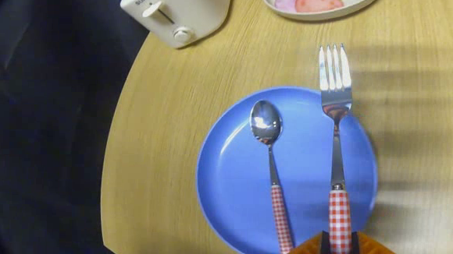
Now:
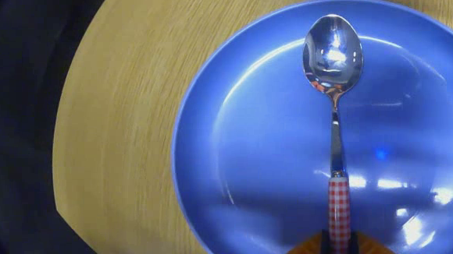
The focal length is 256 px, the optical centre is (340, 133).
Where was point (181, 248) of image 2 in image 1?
[212, 250]
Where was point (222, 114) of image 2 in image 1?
[222, 160]
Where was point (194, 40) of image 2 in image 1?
[199, 119]
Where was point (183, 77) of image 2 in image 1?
[197, 143]
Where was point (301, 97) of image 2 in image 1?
[261, 146]
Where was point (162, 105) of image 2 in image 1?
[187, 161]
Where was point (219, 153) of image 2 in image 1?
[224, 183]
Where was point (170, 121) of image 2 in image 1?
[193, 169]
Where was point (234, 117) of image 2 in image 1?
[229, 161]
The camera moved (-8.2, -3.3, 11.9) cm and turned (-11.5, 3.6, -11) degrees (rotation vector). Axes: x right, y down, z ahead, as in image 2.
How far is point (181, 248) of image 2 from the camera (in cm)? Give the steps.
Match in image 1: (212, 250)
Lens distortion: too large to triangulate
Estimated depth ~ 17.1 cm
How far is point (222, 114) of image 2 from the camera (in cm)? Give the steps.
Match in image 1: (222, 160)
Lens distortion: too large to triangulate
Estimated depth ~ 16.3 cm
